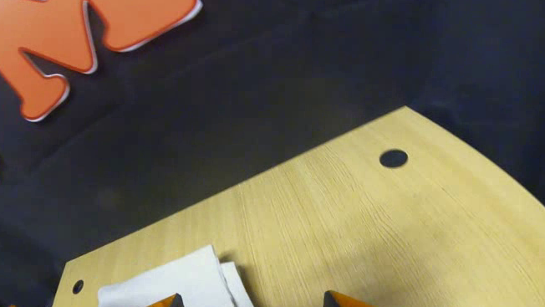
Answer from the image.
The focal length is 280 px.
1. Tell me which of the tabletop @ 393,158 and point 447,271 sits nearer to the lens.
Point 447,271
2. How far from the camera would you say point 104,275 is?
0.535 metres
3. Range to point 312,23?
0.422 metres
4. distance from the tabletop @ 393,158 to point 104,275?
0.774 metres
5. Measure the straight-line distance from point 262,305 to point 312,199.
0.238 metres
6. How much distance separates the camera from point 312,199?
0.491 metres
